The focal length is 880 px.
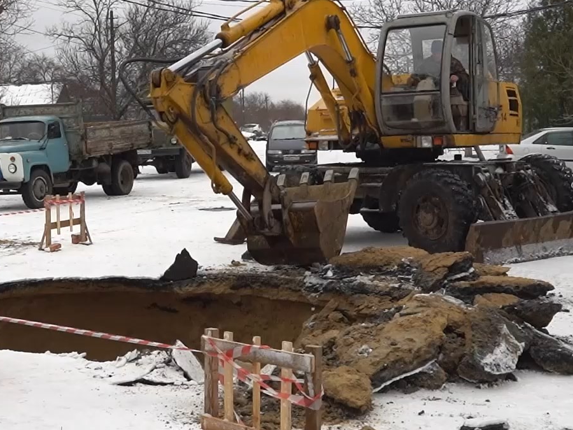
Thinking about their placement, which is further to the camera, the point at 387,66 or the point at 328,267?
the point at 387,66

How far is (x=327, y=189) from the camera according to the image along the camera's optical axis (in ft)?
38.1

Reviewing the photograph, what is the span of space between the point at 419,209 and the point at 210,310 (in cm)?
331

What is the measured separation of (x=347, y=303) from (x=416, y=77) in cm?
427

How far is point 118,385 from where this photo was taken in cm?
687

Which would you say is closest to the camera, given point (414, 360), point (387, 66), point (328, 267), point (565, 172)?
point (414, 360)

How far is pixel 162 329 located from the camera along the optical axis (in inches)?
426

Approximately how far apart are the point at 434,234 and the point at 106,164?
12.6 m

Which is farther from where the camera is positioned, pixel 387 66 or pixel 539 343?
pixel 387 66

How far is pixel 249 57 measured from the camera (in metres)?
9.88

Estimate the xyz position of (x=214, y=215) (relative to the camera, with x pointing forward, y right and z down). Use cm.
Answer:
(1743, -143, 0)

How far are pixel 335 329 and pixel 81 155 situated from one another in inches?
565

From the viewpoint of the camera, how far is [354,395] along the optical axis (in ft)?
20.0

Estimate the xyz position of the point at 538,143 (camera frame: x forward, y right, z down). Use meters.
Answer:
(24.24, 6.67, -1.90)

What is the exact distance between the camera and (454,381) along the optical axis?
6.93m

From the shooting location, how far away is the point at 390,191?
41.5 feet

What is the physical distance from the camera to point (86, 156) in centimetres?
2151

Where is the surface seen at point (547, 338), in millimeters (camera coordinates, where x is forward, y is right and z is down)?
(7404, 2096, 999)

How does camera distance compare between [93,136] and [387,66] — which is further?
[93,136]

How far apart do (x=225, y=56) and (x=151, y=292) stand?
3.12 metres

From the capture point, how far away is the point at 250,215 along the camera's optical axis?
1036 cm

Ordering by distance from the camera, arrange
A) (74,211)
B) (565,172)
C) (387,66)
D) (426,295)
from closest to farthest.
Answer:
(426,295), (387,66), (565,172), (74,211)

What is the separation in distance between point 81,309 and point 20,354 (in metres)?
3.40
